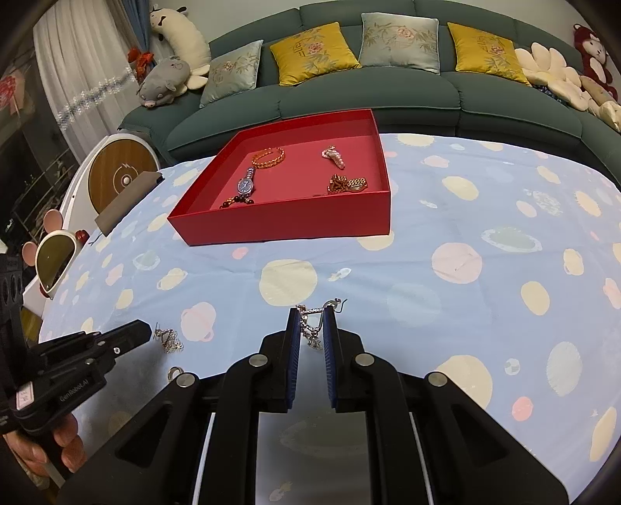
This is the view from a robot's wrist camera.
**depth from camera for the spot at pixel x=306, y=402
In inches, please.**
5.4 in

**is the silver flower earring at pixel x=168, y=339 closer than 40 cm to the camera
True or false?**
true

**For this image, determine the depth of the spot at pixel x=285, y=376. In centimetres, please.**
7.4 cm

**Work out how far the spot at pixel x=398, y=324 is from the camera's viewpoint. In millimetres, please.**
158 mm

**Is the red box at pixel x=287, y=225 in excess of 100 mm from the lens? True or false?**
true

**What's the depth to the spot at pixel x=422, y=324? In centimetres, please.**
15.3 cm

